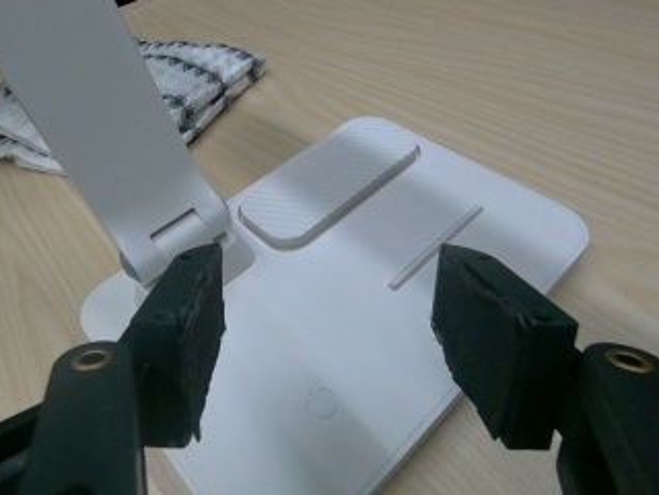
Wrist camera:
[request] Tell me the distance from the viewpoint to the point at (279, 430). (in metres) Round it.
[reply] 0.13 metres
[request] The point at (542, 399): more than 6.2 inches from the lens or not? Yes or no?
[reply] No
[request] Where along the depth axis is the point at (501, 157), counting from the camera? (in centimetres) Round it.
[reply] 23 centimetres
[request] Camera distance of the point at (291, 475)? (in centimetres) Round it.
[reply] 12 centimetres
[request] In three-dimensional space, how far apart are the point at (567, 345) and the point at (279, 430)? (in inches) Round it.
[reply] 3 inches
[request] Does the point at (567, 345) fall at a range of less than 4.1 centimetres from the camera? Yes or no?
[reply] No
